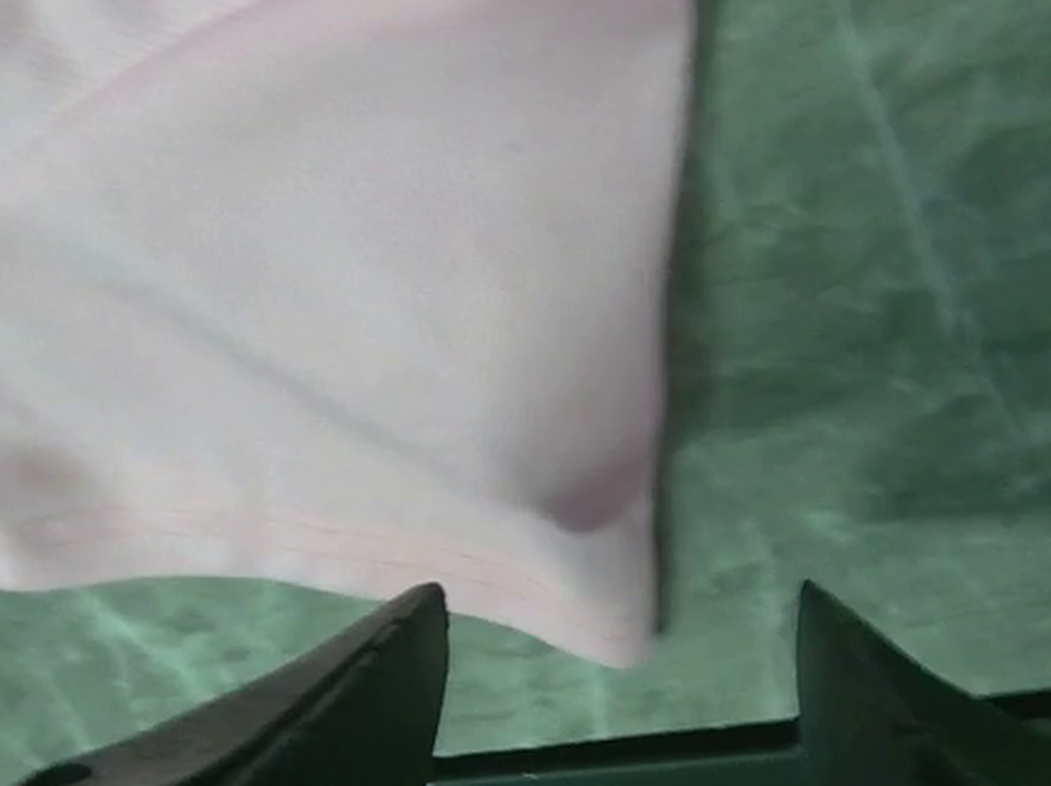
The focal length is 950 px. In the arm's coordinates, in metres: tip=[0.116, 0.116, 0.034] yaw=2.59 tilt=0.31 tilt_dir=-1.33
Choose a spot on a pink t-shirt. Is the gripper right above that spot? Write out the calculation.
Pink t-shirt: at (265, 229)
Going straight down, the gripper lands at: (658, 507)
Gap right in the image ≈ -0.064 m
Gap up in the image ≈ 0.047 m
Image right, in the arm's axes = (cos(yaw), sin(yaw)) = (cos(2.59), sin(2.59)) = (-0.852, 0.524)
Image up, in the arm's axes = (-sin(yaw), cos(yaw)) = (-0.524, -0.852)
Move = gap right · image right + gap up · image up = -0.064 · (-0.852, 0.524) + 0.047 · (-0.524, -0.852) = (0.030, -0.074) m
Target = tip + move = (0.116, 0.116) + (0.030, -0.074) = (0.146, 0.042) m
Distance to move = √(0.030² + (-0.074)²) = 0.080 m
Lined up (within 0.02 m)? 0.080 ≥ 0.02, so no
